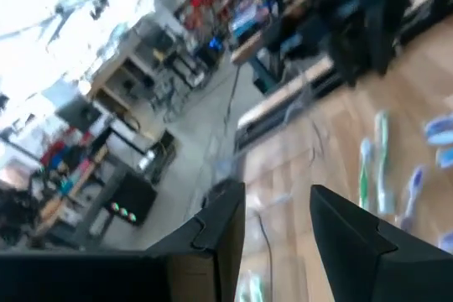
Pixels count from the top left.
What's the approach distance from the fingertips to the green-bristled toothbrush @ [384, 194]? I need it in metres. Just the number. 0.210
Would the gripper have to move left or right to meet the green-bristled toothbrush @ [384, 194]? right
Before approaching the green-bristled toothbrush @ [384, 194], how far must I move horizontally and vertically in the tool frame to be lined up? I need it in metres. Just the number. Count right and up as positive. [0.154, -0.111]
